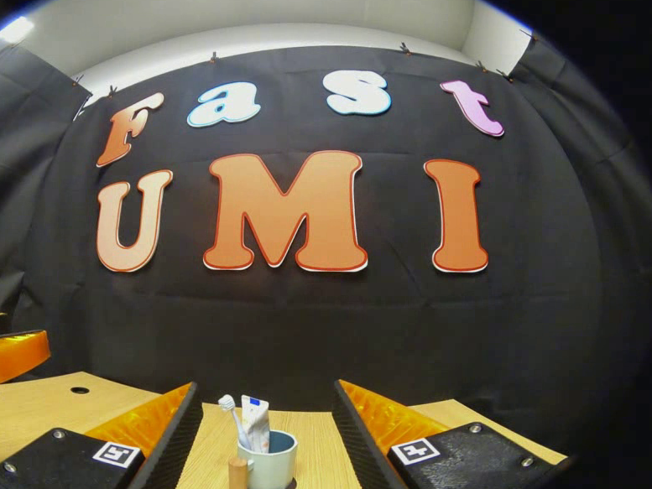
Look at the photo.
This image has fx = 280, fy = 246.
<question>I want to know how far the spot at pixel 303,105 is from the pale blue-green cup seen at 272,462.
Options: 33.8 in | 71.2 in | 149.7 in | 314.7 in</question>
<answer>33.8 in</answer>
<question>I want to know how far the spot at pixel 91,391 is from the spot at pixel 315,100.
Options: 43.6 in | 26.0 in</question>
<answer>43.6 in</answer>
<question>I want to know how far the spot at pixel 403,114 is from the spot at pixel 310,265.
Options: 8.6 in | 32.2 in | 20.7 in | 13.3 in</question>
<answer>20.7 in</answer>
<question>I want to know how far the spot at pixel 467,406 is from the spot at pixel 168,347.
Options: 8.0 in | 15.8 in | 31.1 in</question>
<answer>31.1 in</answer>
